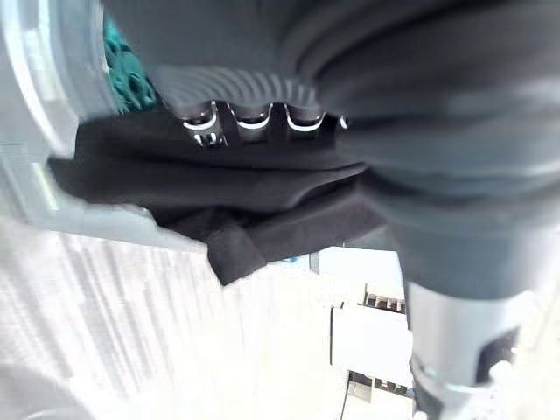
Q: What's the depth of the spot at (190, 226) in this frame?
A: 13.9 centimeters.
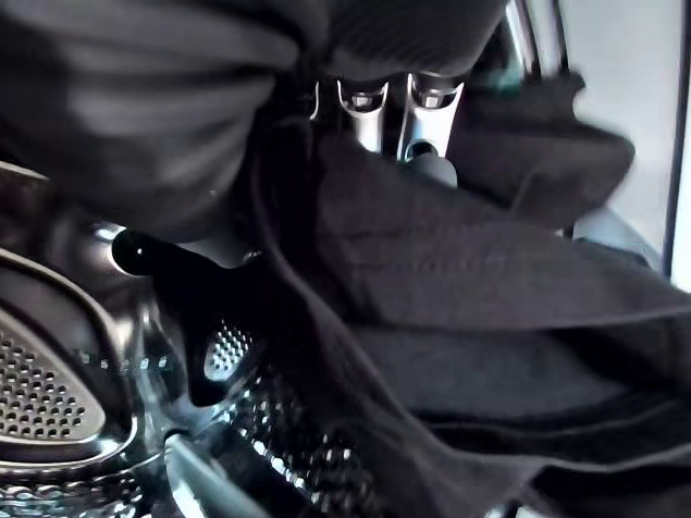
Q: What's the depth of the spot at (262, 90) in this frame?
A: 7.2 centimeters.
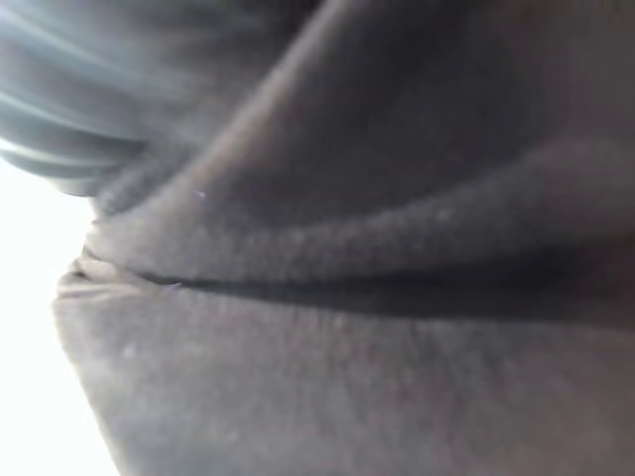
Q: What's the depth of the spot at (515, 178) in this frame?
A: 7.3 centimeters.
